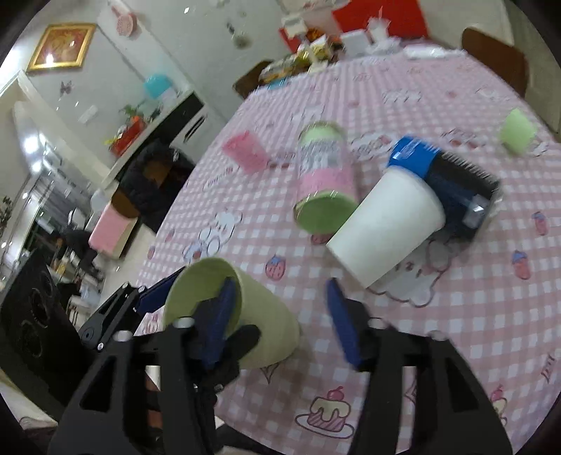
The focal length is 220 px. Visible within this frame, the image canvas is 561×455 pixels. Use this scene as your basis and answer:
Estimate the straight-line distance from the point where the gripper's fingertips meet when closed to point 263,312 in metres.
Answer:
0.021

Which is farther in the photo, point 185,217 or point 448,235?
point 185,217

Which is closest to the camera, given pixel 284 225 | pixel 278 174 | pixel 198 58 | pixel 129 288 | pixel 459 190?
pixel 459 190

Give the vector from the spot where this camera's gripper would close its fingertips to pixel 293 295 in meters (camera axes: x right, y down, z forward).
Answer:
(0.013, 0.035, 0.088)

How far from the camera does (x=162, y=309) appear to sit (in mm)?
302

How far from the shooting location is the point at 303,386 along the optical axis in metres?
0.157

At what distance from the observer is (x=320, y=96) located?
17.68 inches

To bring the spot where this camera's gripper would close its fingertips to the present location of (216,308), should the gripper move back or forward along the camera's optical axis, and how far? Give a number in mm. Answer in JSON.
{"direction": "back", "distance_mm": 42}

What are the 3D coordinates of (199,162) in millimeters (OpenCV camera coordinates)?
(-219, -178, 548)

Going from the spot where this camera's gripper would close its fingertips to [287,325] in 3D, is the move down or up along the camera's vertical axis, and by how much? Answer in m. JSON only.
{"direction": "down", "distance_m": 0.041}

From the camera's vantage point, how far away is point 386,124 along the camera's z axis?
29.0 centimetres

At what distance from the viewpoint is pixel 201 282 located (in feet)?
0.534

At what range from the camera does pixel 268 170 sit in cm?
36.5

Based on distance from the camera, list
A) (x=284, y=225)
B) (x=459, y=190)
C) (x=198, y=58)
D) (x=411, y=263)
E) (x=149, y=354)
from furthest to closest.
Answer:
(x=198, y=58) > (x=284, y=225) > (x=411, y=263) > (x=459, y=190) > (x=149, y=354)

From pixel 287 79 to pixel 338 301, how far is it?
79.0 cm

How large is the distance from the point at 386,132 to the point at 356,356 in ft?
1.048

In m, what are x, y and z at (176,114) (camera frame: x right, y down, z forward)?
(-0.673, -0.735, 1.162)

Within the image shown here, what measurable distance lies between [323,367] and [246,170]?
0.328 metres

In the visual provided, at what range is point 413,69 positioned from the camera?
0.356 meters

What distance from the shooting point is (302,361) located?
0.568ft

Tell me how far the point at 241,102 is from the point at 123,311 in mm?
1522

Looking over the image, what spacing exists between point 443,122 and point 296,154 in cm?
25.9

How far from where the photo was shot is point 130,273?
197.9cm

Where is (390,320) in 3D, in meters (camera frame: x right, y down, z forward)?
(0.096, 0.080, 0.158)

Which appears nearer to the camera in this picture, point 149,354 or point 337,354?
point 149,354

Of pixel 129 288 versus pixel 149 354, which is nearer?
pixel 149 354

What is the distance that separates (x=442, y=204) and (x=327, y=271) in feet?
0.426
